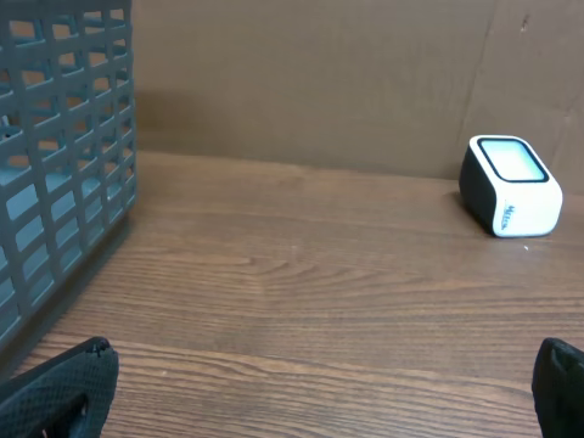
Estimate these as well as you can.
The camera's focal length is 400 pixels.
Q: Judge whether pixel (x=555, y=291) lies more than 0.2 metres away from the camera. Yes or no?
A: Yes.
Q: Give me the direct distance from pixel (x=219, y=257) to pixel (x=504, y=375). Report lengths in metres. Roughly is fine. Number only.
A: 0.27
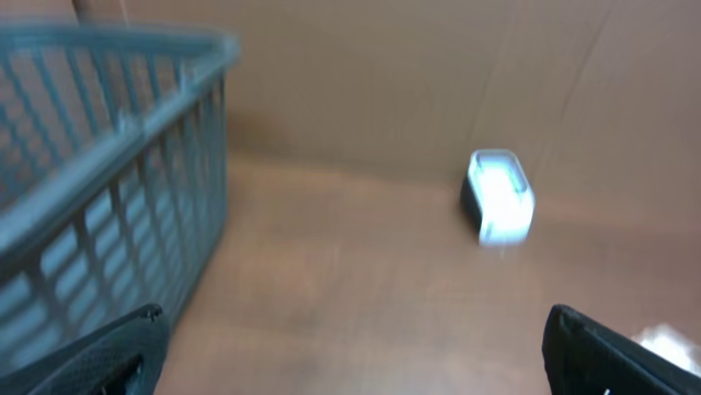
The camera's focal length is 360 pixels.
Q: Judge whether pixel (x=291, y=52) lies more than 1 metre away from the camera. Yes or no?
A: No.
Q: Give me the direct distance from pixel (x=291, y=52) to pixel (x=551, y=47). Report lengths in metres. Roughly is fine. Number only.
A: 0.43
